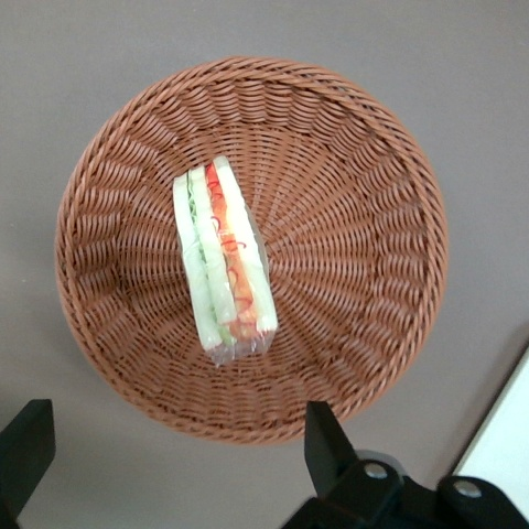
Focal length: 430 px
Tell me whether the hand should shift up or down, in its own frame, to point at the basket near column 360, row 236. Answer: up
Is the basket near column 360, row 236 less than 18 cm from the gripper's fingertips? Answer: no
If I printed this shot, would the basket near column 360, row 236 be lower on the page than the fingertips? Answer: no
